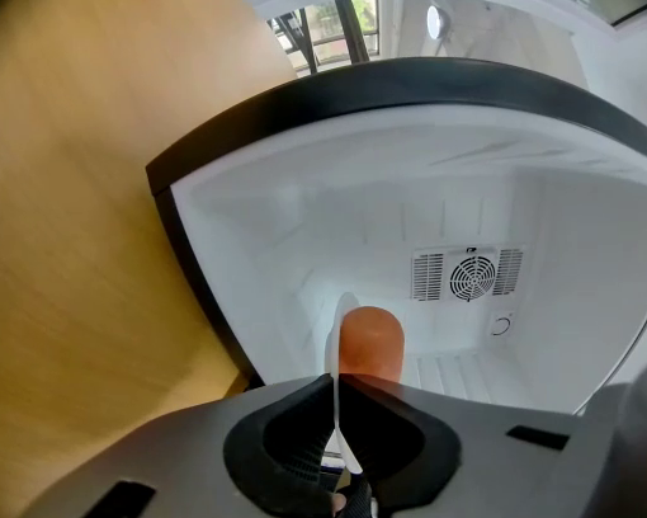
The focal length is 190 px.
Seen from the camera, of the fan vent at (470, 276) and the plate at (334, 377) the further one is the fan vent.
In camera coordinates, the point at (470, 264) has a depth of 255 millimetres.
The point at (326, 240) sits 300 millimetres from the camera.
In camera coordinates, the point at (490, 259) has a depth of 245 millimetres.
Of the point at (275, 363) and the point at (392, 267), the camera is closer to the point at (275, 363).
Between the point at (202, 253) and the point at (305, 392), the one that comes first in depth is the point at (305, 392).
